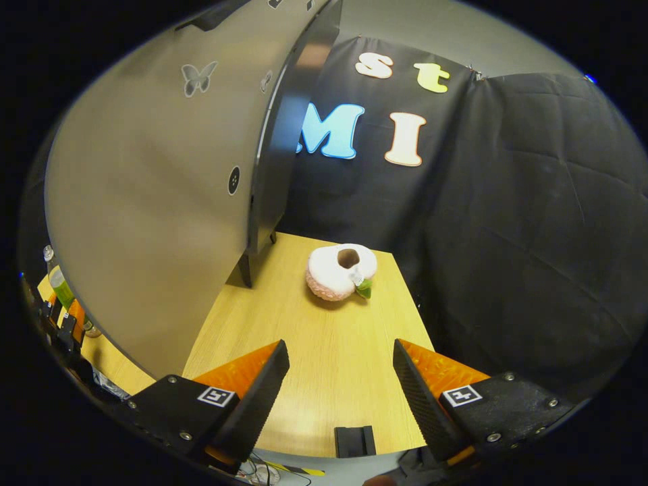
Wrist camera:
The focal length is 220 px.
Measure the straight-line distance from the spot at pixel <341, 154> to the spot at pixel <407, 247>.
(1) 552mm (2) 814mm (3) 1775mm (4) 1202mm
Answer: 1
Measure the straight-line distance from the spot at pixel <208, 227> to the spot at pixel <512, 339>.
(1) 77mm (2) 372mm (3) 817mm (4) 169mm
Answer: 3
Measure the straight-line distance from the spot at pixel <436, 279> to the spot at pixel <473, 364>.
(1) 430mm (2) 243mm (3) 761mm
Answer: 1
Find the distance between the spot at pixel <208, 227> and the camera.
(1) 238mm (2) 502mm
Answer: 1
Need depth of the spot at pixel <436, 279> from the camera.
(1) 792mm (2) 1323mm
Answer: 1
For this image, determine the depth of the spot at pixel <339, 330>.
(1) 212mm (2) 1503mm (3) 407mm (4) 782mm
Answer: 3
What distance separates the spot at pixel <512, 339> from the camera?
(1) 626mm (2) 406mm
Answer: 2
Has the spot at pixel <473, 364> got more than 300mm of space between it and the camera?
(1) No (2) Yes
Answer: 2
